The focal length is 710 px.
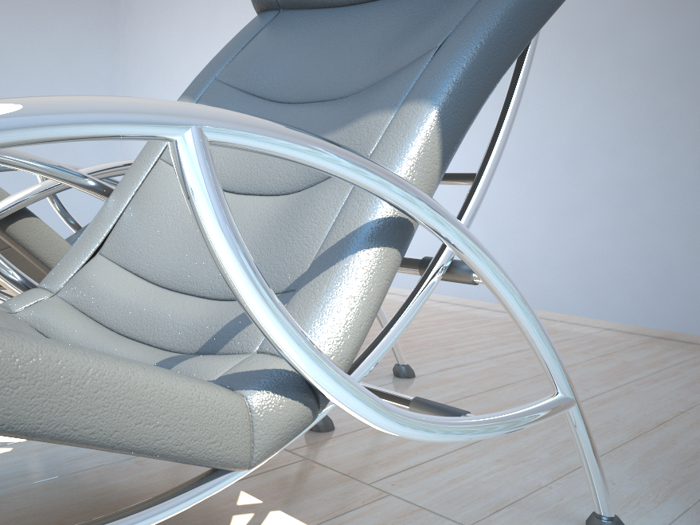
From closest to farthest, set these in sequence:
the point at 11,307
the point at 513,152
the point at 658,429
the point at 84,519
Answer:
the point at 11,307 < the point at 84,519 < the point at 658,429 < the point at 513,152

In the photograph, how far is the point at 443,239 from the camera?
843mm

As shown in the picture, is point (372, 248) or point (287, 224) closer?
point (372, 248)

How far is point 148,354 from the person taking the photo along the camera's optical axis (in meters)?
0.92

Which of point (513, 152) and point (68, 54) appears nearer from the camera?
point (513, 152)

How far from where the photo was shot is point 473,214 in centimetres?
98

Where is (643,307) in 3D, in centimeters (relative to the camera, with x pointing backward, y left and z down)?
(-337, -139, 22)

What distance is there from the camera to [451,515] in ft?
4.44

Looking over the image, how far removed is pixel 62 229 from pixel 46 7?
1.94 meters

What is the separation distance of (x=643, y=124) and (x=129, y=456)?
2.79 metres

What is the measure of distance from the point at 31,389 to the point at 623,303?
10.8ft

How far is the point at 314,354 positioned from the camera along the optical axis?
688mm

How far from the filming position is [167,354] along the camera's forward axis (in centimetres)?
91

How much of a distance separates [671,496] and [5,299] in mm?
1460

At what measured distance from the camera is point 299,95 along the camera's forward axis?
122 cm

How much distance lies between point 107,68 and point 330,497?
6.08 meters

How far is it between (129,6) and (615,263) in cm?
511

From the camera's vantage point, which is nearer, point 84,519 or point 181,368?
point 181,368

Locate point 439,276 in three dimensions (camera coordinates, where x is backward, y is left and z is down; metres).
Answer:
(-0.93, -0.12, 0.02)

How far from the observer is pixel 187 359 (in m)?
0.84

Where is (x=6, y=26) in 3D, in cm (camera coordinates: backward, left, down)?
(-591, 288, -198)

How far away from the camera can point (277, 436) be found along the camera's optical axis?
718mm

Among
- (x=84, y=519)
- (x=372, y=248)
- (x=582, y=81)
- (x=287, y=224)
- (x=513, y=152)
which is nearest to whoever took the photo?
(x=372, y=248)
